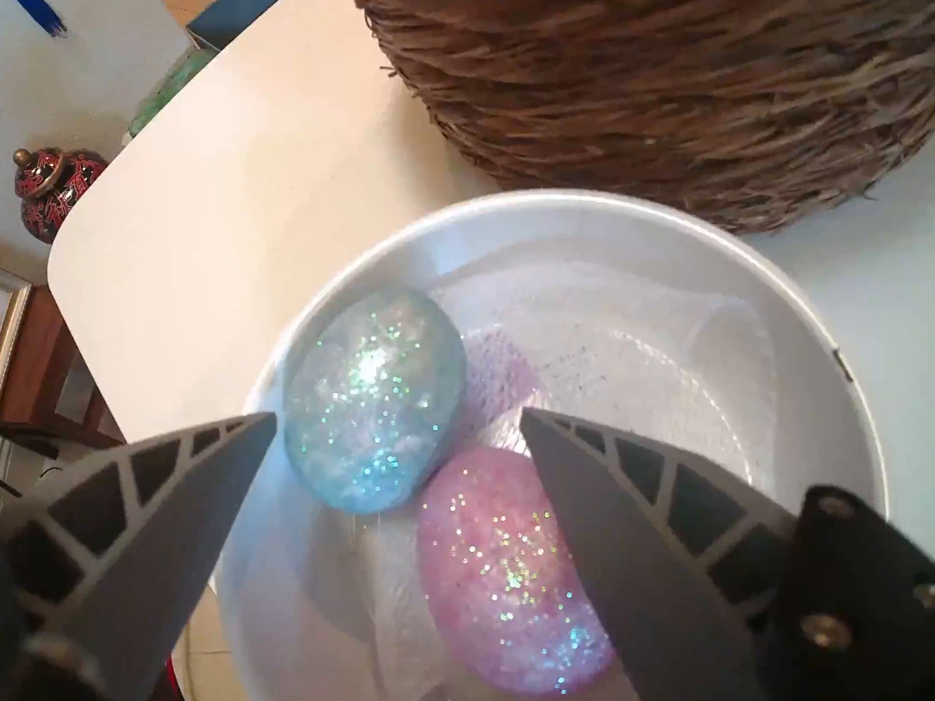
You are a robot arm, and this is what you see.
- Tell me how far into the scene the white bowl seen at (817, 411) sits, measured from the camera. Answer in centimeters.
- Seen from the camera, the white bowl seen at (817, 411) lies at a depth of 9.7 centimeters.
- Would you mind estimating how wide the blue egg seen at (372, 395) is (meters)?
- The blue egg seen at (372, 395) is roughly 0.049 meters across.
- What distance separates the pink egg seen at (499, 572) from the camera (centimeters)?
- Seen from the camera, the pink egg seen at (499, 572) lies at a depth of 9.2 centimeters.
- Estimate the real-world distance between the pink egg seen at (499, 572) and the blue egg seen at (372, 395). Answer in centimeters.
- distance from the pink egg seen at (499, 572) to the blue egg seen at (372, 395) is roughly 4.1 centimeters
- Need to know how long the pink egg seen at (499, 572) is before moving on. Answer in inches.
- In real life, the pink egg seen at (499, 572) is about 1.8 inches long.
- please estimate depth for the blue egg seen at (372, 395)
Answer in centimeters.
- The blue egg seen at (372, 395) appears at a camera distance of 11.2 centimeters.
